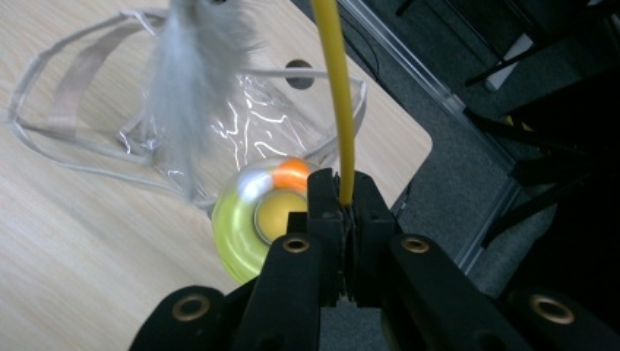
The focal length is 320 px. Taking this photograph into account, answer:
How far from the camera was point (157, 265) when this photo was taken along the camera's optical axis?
16.38 inches

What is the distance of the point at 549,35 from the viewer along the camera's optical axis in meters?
0.96

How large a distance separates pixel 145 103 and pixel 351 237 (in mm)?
438

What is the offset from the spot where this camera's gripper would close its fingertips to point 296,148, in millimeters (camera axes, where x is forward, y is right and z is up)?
(369, -29, 47)

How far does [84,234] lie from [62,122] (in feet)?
0.48

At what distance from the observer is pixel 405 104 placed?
1252 mm

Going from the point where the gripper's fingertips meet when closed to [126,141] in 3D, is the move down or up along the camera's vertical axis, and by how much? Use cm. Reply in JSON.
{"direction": "up", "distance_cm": 5.2}

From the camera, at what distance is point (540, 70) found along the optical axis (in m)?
1.45

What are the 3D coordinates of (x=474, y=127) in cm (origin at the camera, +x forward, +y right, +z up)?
(131.8, 68.8, 19.7)

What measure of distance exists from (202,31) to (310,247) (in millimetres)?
474

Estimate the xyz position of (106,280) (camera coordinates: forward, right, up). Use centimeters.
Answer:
(39.9, -25.7, -13.3)

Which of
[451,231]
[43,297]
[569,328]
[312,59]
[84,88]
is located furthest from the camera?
[451,231]

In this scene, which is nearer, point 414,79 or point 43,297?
point 43,297

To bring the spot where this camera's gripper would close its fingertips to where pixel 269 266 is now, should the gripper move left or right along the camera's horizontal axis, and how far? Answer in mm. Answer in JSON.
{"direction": "left", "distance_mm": 17}

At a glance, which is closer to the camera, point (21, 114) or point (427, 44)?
point (21, 114)

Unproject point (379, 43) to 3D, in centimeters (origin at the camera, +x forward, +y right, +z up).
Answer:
(125.7, 27.8, 52.4)

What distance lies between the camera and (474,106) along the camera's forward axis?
4.378ft

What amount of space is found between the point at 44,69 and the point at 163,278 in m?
0.31

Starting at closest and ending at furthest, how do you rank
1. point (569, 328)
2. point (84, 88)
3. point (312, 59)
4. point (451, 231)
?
point (569, 328) < point (84, 88) < point (312, 59) < point (451, 231)

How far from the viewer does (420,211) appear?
1214 millimetres

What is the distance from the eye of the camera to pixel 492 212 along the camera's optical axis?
1.29m

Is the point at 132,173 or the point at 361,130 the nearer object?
the point at 132,173

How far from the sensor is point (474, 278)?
123.9cm

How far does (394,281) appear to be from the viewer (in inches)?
2.65

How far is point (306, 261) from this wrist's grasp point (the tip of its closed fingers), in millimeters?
48

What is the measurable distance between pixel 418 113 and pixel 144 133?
1080 mm

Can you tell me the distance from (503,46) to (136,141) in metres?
1.56
